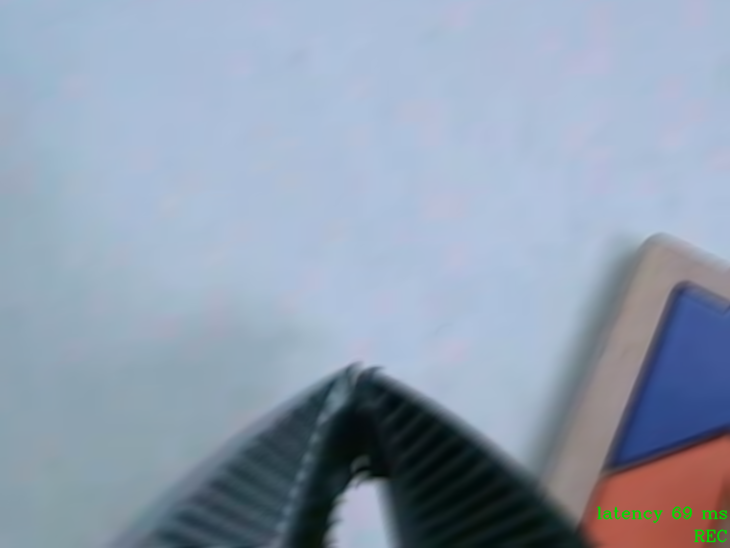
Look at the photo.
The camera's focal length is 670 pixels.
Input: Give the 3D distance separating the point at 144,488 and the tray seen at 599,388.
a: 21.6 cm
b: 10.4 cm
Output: b
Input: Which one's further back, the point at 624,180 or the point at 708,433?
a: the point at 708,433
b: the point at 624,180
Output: b
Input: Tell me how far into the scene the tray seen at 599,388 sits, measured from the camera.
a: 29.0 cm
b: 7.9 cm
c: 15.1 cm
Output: c
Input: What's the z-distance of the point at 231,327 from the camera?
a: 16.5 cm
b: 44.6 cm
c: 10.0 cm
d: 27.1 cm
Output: a
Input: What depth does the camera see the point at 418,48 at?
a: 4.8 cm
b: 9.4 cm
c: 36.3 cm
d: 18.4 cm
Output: d
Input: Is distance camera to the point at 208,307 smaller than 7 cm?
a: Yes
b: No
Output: b
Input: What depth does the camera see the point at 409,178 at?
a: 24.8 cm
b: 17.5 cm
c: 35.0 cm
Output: b
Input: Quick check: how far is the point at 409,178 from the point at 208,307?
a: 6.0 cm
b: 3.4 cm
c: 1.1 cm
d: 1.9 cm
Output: a
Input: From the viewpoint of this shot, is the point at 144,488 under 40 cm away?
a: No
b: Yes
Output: b
